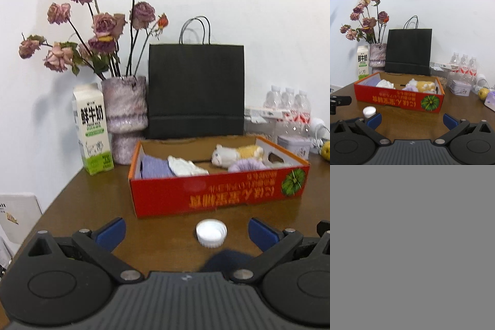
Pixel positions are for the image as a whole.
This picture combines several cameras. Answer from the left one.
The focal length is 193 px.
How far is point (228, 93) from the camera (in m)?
0.465
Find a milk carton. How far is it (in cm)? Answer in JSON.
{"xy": [92, 129], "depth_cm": 42.6}
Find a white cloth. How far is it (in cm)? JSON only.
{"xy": [186, 166], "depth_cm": 37.6}
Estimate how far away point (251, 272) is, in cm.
6.1
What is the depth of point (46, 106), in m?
0.519
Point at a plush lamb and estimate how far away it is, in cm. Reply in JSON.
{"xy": [236, 153], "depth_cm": 44.0}
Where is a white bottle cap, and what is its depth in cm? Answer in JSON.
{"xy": [211, 233], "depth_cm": 24.1}
